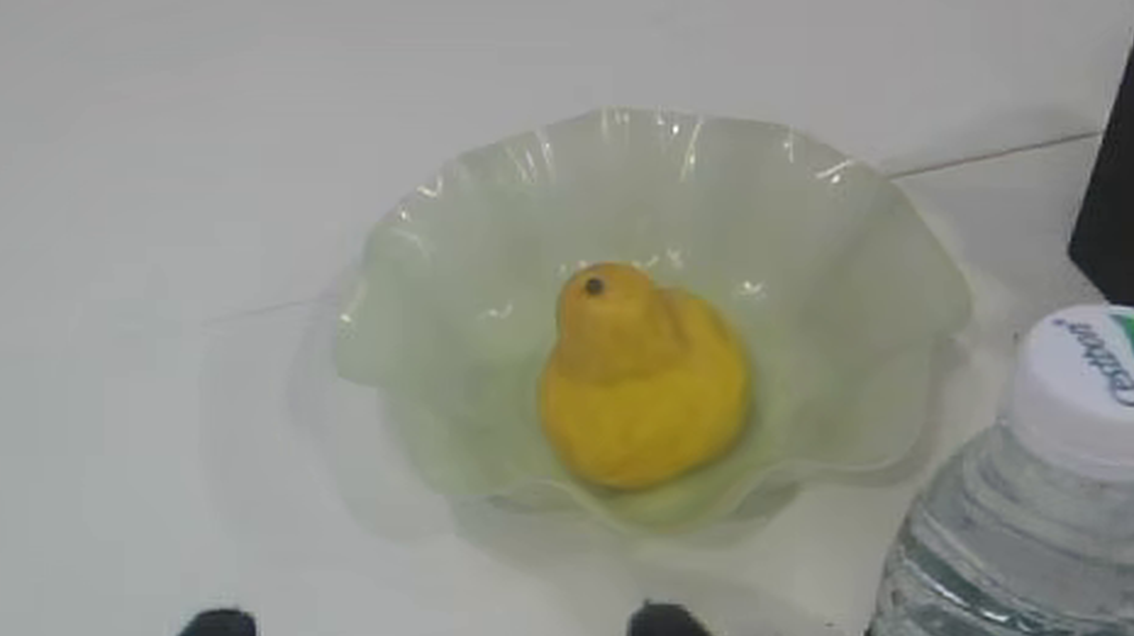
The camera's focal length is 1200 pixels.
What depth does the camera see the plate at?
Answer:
477 mm
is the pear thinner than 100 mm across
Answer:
yes
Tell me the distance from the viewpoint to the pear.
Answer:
397 mm
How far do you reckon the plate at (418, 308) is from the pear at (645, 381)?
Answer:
114 mm
